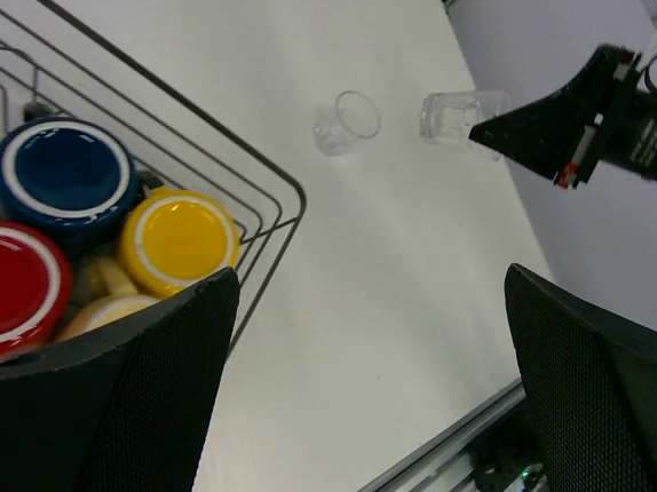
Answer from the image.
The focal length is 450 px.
Measured from the fingertips, the dish rack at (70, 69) is 428 millimeters away.
Right now, the dark blue mug is 257 millimeters from the gripper tips.
